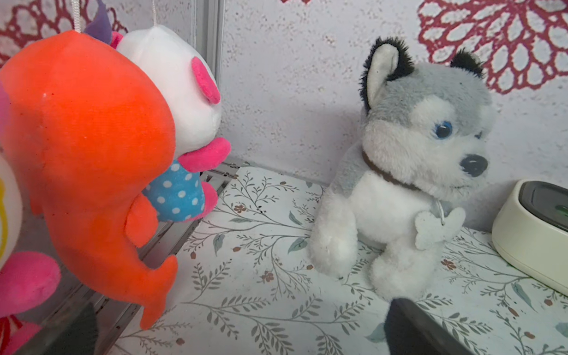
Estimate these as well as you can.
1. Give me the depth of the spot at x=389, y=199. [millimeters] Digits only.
280
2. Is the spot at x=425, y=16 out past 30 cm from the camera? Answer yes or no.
yes
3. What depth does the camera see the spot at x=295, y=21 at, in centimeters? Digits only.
41.0
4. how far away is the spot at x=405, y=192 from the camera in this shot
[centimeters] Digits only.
27.4
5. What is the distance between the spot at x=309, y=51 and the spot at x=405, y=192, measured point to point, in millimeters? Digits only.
242
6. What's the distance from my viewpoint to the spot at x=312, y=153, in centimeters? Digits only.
49.4
